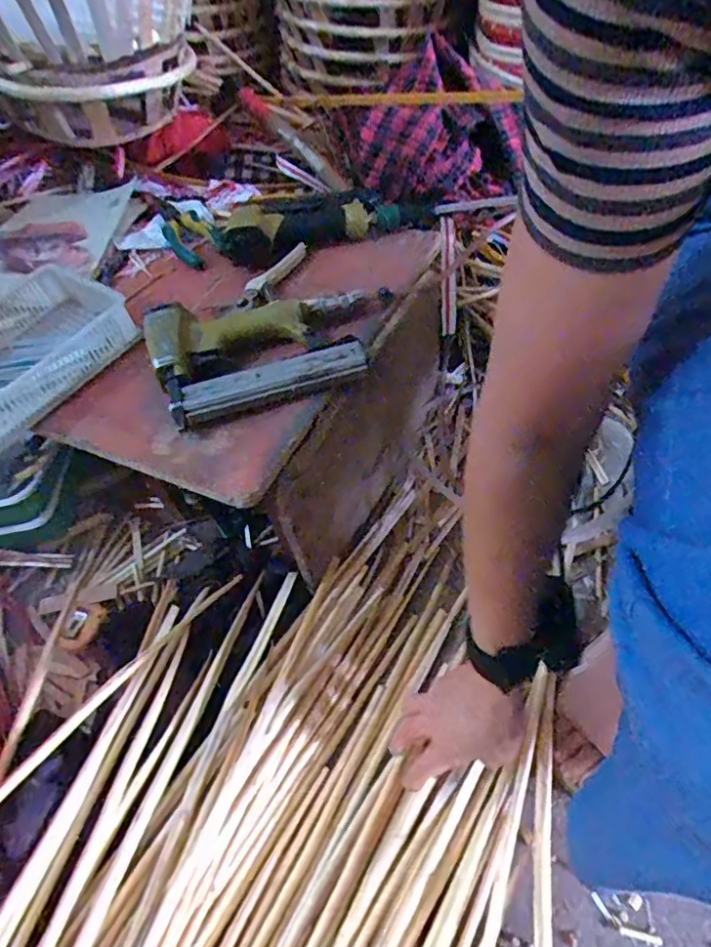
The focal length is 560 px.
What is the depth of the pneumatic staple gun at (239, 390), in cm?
57.1
